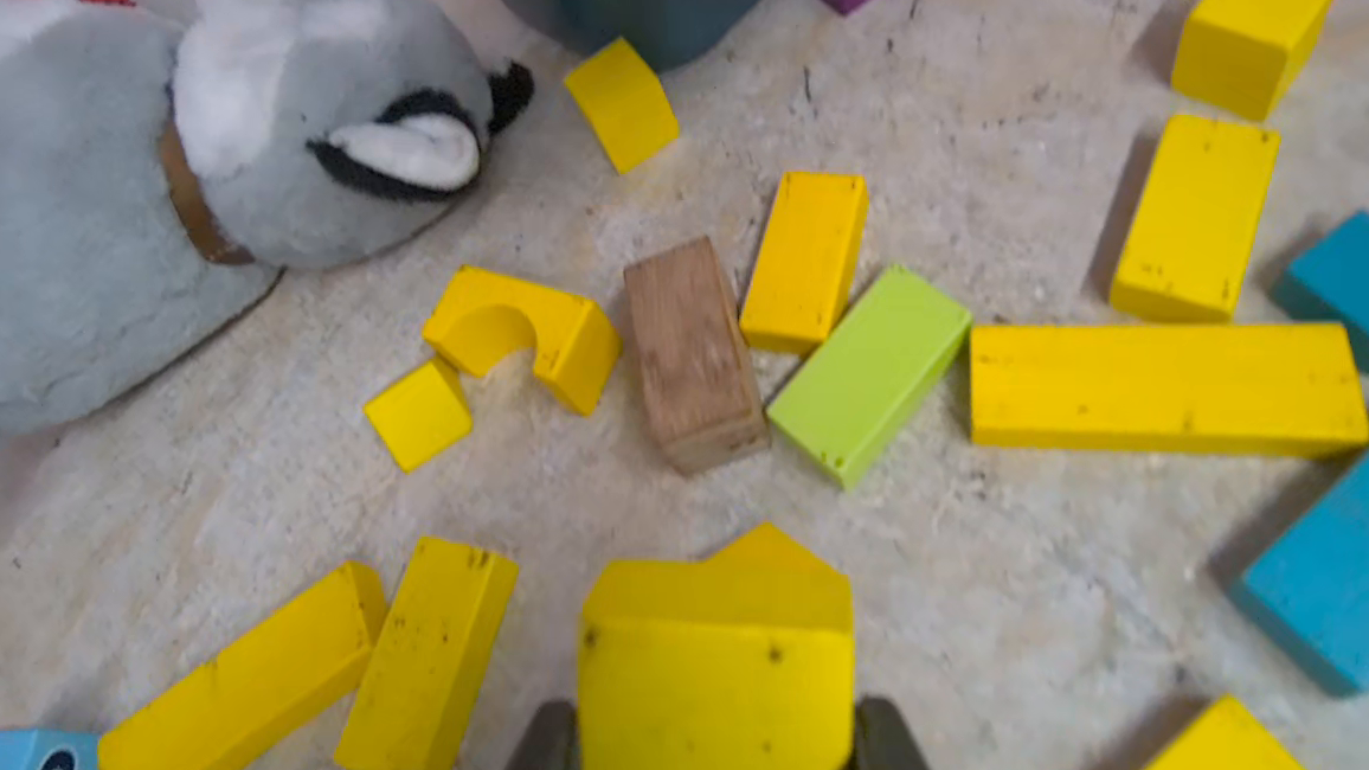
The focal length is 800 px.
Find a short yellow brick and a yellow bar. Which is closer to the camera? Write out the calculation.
Short yellow brick: at (431, 658), depth ≈ 22.8 cm
Yellow bar: at (1253, 391), depth ≈ 20.1 cm
Compare the depths: 20.1 < 22.8
Closer to the camera: yellow bar
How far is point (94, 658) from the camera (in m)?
0.28
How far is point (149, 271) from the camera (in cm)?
27.9
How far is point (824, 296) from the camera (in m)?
0.25
